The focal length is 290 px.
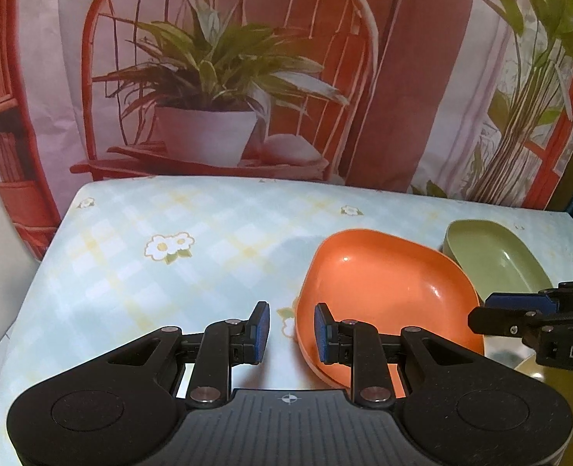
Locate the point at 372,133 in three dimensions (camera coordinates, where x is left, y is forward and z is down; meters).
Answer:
(-0.126, 0.395, -0.146)

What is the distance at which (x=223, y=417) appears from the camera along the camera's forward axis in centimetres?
5.2

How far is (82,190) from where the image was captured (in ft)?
0.988

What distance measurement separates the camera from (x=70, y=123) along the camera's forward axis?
338mm

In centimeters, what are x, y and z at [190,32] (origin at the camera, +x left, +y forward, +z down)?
(11.9, 27.9, -24.6)

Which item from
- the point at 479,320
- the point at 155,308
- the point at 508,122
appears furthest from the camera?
the point at 508,122

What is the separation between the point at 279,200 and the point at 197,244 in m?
0.110

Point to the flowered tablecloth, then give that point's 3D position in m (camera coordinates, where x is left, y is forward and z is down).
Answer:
(160, 250), at (0.114, 0.245, 0.015)

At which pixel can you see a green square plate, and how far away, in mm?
[493,261], 280 mm

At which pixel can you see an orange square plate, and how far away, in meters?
(385, 288), 0.221 meters

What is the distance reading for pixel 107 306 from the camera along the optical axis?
0.194m

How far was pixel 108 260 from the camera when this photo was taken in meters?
0.226

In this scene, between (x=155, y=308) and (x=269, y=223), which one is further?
(x=269, y=223)

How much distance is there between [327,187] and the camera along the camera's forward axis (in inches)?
14.32

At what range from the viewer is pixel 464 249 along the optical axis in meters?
0.282

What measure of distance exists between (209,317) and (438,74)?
0.411m

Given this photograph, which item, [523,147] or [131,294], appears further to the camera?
[523,147]

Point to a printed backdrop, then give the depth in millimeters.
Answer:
[257,75], 328 millimeters

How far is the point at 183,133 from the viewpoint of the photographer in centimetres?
37.3

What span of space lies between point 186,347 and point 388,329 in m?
0.156

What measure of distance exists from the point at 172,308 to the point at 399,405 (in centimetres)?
18.8
